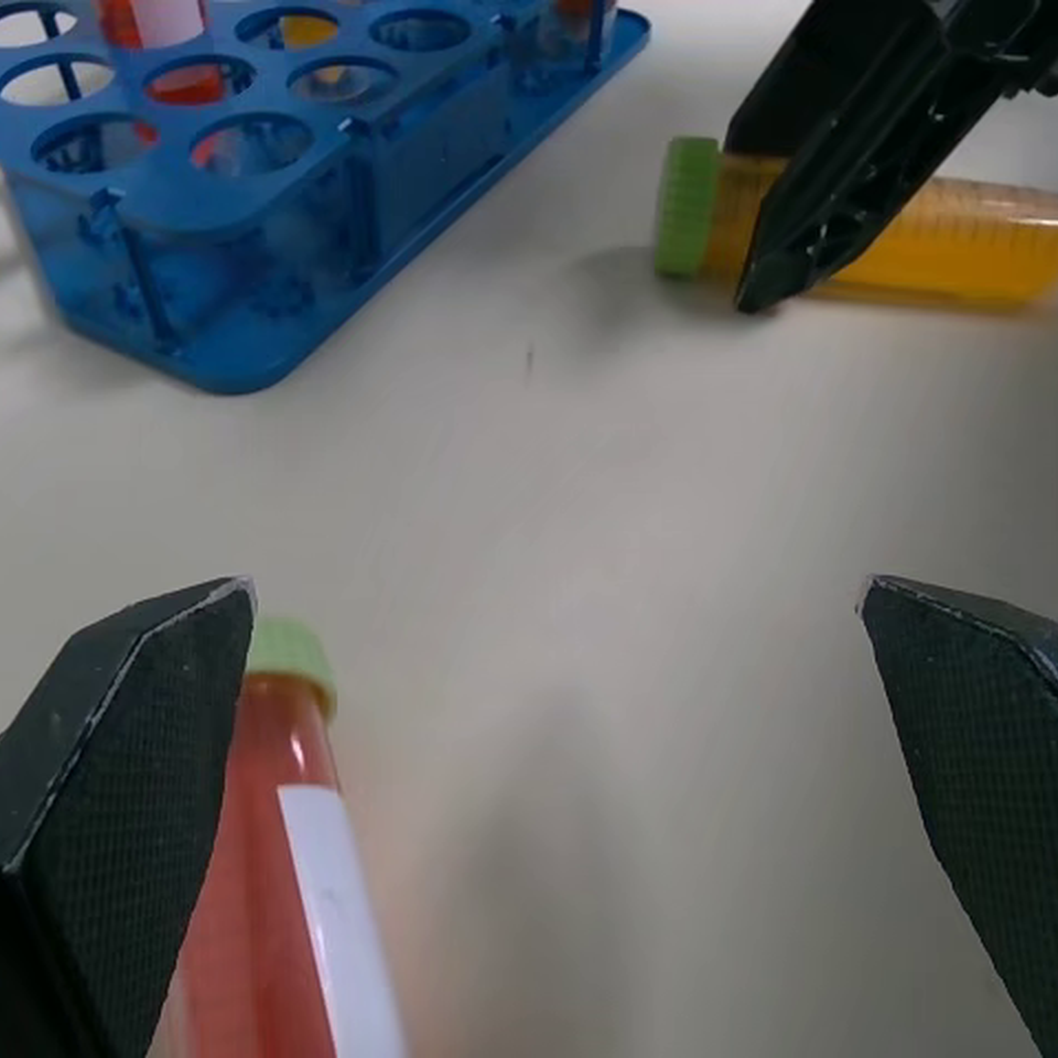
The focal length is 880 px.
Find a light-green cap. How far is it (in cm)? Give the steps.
Location: (691, 159)
Opposite edges: (677, 276), (695, 136)
Size in the image = sqrt((695 - 677)^2 + (276 - 136)^2) = 141 px
True size: about 3.4 cm
Distance = focal length * true size / size in the image = 880 * 3.4 / 141 = 21.2 cm
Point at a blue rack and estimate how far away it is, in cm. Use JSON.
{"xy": [210, 236], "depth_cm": 18.1}
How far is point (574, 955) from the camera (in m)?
0.13
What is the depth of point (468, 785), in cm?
14.7
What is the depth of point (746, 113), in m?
0.23
